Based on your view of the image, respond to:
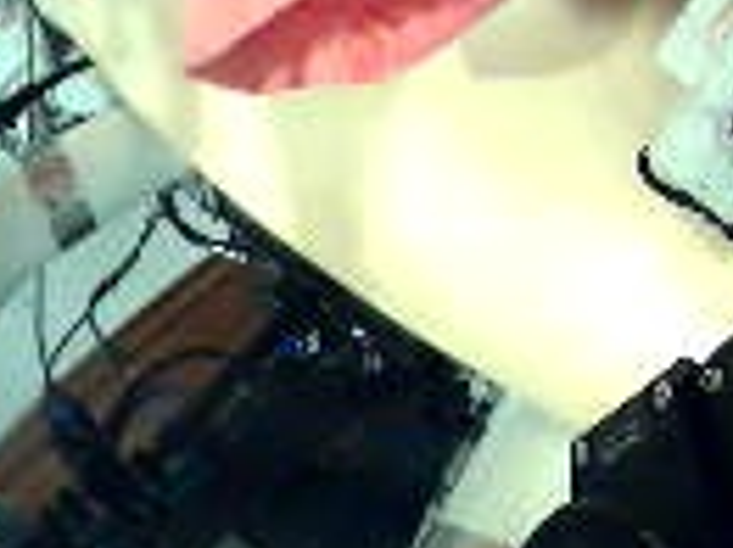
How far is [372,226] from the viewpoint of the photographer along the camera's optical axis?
0.215 metres

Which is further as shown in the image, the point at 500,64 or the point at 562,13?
the point at 500,64

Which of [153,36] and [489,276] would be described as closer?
[489,276]

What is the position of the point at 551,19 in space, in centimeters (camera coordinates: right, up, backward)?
(4.7, 6.9, -9.3)

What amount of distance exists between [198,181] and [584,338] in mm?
414

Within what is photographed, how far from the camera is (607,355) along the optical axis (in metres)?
0.168

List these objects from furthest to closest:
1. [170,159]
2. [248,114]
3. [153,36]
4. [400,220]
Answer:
[170,159], [153,36], [248,114], [400,220]

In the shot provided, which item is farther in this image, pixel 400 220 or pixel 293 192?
pixel 293 192

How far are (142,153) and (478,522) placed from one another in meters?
0.404

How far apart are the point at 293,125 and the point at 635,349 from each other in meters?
0.188

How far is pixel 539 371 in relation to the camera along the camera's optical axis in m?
0.208

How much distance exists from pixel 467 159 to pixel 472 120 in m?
0.017

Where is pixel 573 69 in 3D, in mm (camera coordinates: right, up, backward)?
(55, 56, -98)

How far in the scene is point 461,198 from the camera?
162mm

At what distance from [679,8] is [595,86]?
0.108 ft

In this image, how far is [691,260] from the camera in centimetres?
11.1

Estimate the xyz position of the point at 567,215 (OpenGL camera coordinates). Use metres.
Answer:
(0.068, 0.018, -0.133)

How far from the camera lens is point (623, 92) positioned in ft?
0.303

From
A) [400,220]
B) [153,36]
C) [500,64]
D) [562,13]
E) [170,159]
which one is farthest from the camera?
[170,159]

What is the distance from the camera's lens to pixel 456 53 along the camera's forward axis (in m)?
0.121

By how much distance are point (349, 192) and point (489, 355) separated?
112mm

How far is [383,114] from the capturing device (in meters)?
0.161

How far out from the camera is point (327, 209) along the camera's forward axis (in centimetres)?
23.4
